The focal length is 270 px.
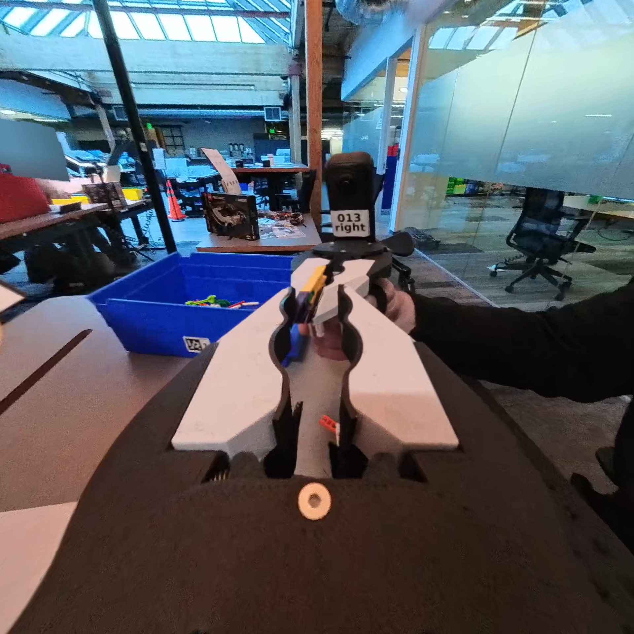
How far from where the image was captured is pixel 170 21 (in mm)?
4864

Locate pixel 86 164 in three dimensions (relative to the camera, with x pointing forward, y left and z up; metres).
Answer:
(2.282, 1.976, 1.305)

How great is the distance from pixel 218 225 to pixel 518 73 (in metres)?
2.469

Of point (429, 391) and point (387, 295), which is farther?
point (387, 295)

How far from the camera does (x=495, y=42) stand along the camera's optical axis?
2500 millimetres

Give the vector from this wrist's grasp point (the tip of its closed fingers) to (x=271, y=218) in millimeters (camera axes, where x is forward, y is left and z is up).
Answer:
(2126, 386, 831)

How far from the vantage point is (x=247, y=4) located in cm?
446.9

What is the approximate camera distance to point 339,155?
0.805 ft

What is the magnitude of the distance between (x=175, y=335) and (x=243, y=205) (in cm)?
143.5

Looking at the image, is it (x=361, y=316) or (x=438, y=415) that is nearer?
(x=438, y=415)

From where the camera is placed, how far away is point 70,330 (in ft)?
1.576

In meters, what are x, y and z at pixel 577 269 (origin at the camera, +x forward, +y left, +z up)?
(2.852, -2.788, 0.504)

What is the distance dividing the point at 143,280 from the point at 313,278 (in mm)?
409

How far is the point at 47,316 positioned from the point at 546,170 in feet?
8.706

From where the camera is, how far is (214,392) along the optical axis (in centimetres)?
7.5

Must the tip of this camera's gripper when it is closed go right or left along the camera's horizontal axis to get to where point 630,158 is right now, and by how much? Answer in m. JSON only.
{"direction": "right", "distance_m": 1.630}

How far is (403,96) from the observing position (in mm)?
4202

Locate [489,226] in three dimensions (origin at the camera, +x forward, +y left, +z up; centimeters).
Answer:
(371.8, -240.7, 127.1)

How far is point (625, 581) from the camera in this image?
0.586 ft

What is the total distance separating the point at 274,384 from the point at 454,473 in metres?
0.049

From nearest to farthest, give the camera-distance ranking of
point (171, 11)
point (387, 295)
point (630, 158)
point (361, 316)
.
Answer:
1. point (361, 316)
2. point (387, 295)
3. point (630, 158)
4. point (171, 11)

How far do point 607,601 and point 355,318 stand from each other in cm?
25.8

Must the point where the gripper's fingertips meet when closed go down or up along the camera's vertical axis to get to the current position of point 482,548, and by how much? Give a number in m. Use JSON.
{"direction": "down", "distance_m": 0.053}

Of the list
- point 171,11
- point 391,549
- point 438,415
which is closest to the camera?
point 391,549

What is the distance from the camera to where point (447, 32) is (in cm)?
289.2

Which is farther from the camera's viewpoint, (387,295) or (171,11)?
(171,11)

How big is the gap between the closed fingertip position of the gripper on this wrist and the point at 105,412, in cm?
33.6
